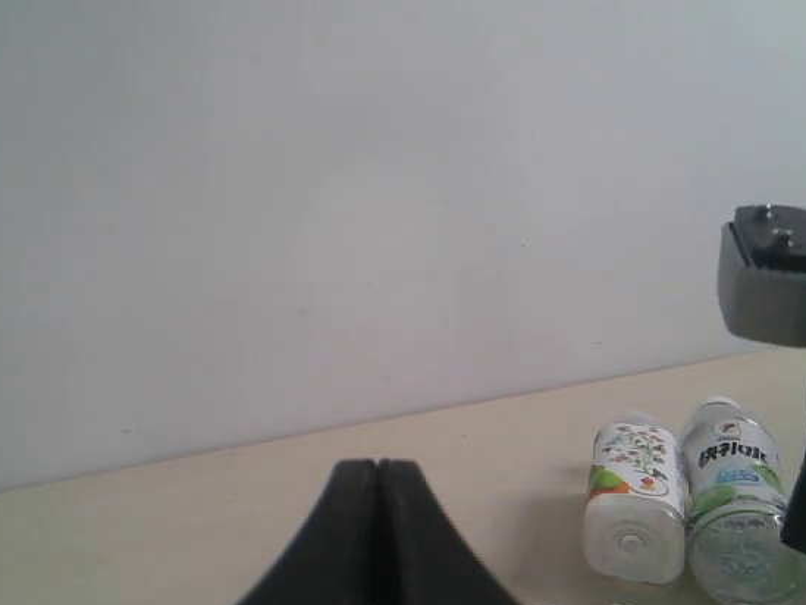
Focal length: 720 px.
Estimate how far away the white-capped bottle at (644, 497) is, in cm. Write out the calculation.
Actual size ≈ 6.0 cm
Opposite edges: (589, 497), (684, 497)
Size in the image = 684 − 589 = 95 px
Distance from the camera = focal length × actual size ÷ size in the image = 720 × 6.0 ÷ 95 = 45.5 cm
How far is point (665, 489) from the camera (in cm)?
47.6
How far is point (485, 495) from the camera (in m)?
0.600
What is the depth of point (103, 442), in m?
0.684
